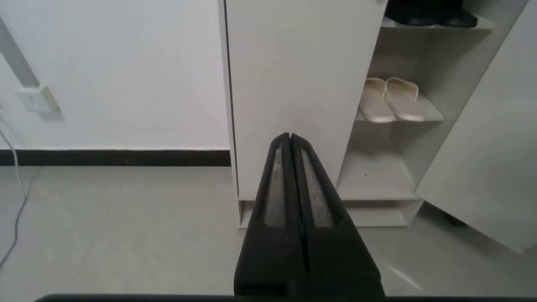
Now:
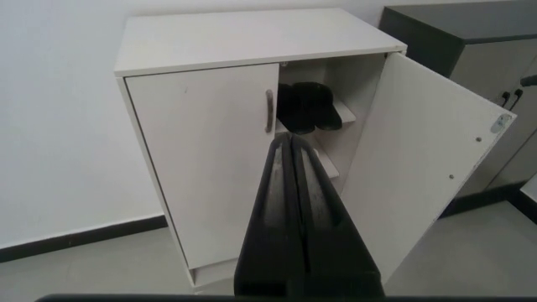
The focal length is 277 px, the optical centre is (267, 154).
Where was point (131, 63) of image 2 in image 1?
out of view
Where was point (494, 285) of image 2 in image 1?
out of view
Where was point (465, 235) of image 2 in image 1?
out of view
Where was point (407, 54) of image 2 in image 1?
out of view
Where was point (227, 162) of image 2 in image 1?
[317, 33]
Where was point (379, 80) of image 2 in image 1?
out of view
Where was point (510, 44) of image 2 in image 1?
out of view
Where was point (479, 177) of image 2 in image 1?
out of view
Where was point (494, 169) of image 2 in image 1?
out of view
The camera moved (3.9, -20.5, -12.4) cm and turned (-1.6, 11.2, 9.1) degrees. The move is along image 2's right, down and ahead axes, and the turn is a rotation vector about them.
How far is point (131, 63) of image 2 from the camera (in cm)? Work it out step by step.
Match in image 1: out of view, so can't triangulate
Estimated depth ~ 37.1 cm
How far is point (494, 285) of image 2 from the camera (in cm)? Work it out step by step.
Match in image 1: out of view, so can't triangulate
Estimated depth ~ 93.9 cm
